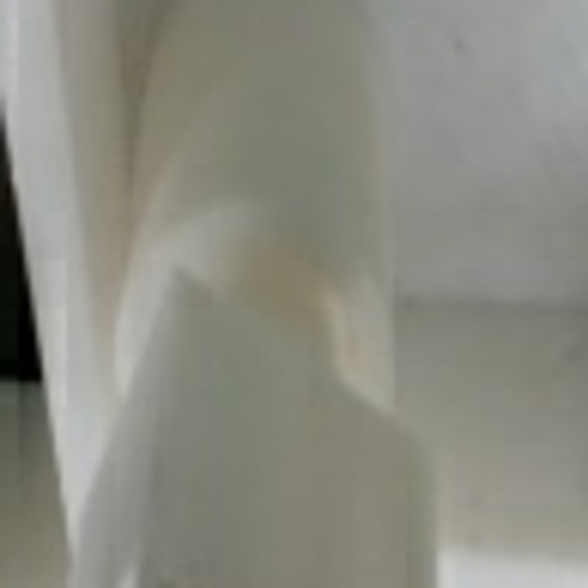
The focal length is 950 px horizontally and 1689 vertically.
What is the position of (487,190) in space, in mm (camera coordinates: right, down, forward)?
(27, -8, 138)

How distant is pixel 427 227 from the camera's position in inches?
5.56

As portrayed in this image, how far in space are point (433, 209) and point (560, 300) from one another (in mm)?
23

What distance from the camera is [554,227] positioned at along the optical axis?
5.56 inches

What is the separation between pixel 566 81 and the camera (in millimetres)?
130

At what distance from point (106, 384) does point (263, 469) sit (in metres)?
0.031

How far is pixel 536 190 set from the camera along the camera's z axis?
0.455ft

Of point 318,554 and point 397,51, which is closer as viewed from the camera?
point 318,554

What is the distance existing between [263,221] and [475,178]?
0.139ft

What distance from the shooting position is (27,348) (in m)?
0.156

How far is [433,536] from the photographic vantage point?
0.101 m

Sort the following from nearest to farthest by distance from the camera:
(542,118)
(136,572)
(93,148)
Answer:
1. (136,572)
2. (93,148)
3. (542,118)

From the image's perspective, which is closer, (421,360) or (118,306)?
(118,306)

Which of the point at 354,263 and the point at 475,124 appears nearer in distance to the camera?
the point at 354,263

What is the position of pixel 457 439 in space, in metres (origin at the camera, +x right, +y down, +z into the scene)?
(0.025, 0.012, 0.146)

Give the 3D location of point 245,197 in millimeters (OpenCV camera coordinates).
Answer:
(-5, -6, 107)

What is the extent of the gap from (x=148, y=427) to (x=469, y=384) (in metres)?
0.073

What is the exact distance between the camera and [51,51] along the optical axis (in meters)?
0.096

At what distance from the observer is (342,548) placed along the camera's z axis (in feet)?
0.307

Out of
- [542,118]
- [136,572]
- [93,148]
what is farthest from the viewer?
[542,118]

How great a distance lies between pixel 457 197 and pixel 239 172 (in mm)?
42

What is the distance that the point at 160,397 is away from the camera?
0.296 ft
